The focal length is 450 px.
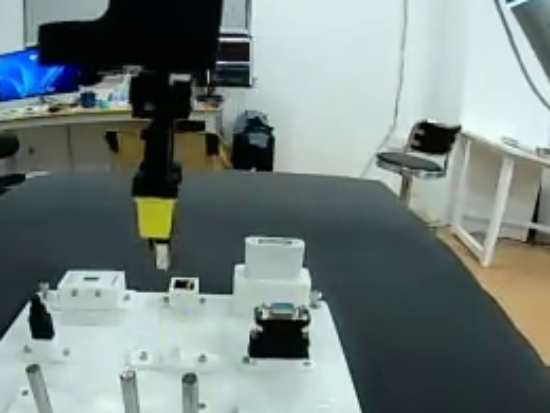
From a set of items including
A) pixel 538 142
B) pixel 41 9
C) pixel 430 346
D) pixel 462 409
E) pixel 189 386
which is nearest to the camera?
pixel 189 386

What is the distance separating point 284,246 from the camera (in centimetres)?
33.6

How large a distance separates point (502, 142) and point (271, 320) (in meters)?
2.804

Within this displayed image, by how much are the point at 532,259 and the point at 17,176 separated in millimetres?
3340

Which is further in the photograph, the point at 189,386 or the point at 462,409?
the point at 462,409

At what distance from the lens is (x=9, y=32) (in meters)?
2.713

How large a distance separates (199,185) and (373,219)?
0.290 meters

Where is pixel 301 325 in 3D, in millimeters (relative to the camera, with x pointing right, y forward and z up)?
(17, 266, -72)

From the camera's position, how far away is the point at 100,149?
280.0cm

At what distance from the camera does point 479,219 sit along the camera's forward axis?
9.932 feet

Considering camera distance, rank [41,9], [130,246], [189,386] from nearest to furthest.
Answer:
1. [189,386]
2. [130,246]
3. [41,9]

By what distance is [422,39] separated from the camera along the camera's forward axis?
2967mm

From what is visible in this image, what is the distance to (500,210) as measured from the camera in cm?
257.4

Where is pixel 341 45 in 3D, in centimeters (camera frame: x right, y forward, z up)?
(48.8, 298.7, 114.5)

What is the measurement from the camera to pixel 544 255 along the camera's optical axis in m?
3.048

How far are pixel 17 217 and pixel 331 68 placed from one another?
2.751 metres

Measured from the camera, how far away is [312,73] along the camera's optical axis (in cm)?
302.3

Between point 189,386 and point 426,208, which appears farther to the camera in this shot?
point 426,208

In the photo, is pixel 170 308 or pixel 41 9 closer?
pixel 170 308

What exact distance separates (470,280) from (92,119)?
7.640 ft

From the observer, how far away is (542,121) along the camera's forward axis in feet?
8.464

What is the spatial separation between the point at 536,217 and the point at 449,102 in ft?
3.782

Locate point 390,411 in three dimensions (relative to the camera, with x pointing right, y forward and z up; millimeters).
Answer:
(75, 249, -122)
